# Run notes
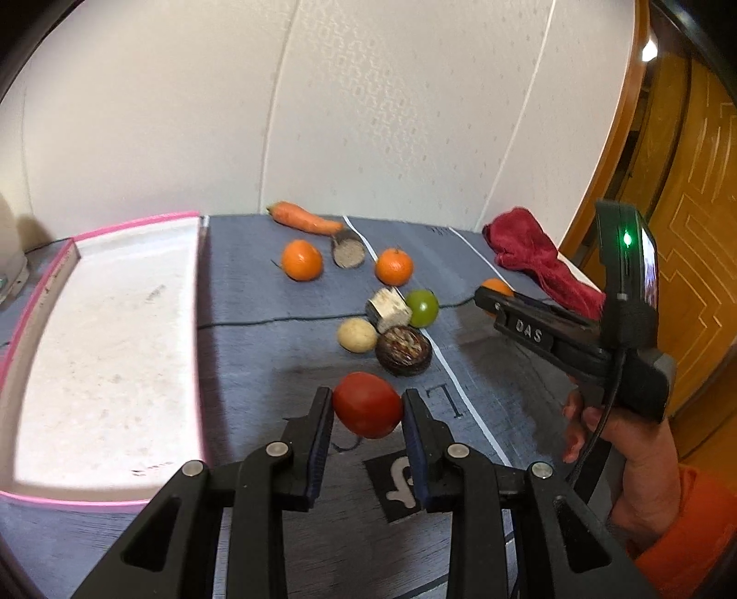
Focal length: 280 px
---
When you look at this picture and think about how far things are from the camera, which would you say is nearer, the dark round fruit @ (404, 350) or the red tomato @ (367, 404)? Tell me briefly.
The closer one is the red tomato.
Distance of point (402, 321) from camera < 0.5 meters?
Yep
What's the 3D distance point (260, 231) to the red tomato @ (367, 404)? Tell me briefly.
It comes to 0.287 meters.
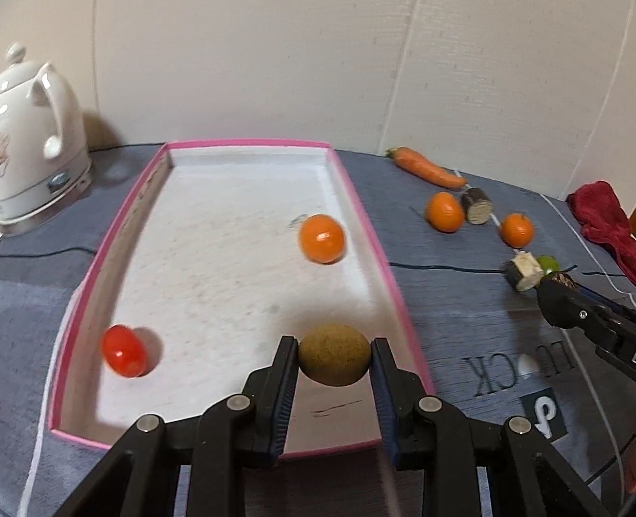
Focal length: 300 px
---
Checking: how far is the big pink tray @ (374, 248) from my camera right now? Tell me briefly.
Close to 0.205 meters.
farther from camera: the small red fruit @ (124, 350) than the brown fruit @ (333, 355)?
Yep
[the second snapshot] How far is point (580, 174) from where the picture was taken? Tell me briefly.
Approximately 0.406 meters.
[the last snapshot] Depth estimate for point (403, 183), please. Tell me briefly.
Roughly 0.346 meters.
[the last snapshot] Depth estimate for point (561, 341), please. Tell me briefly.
0.196 meters, roughly.
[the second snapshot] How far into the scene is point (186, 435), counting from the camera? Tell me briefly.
It's 0.067 meters away.
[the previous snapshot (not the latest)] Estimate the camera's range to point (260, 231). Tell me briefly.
Roughly 0.320 meters.
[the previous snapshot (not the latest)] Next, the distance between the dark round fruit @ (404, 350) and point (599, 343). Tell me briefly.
Just about 0.132 meters.
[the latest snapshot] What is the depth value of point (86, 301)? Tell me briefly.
It's about 0.142 meters away.
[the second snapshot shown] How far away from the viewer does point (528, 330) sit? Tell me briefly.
The camera is 0.203 meters from point (528, 330).
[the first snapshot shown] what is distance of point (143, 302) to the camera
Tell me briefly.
The depth is 0.192 meters.
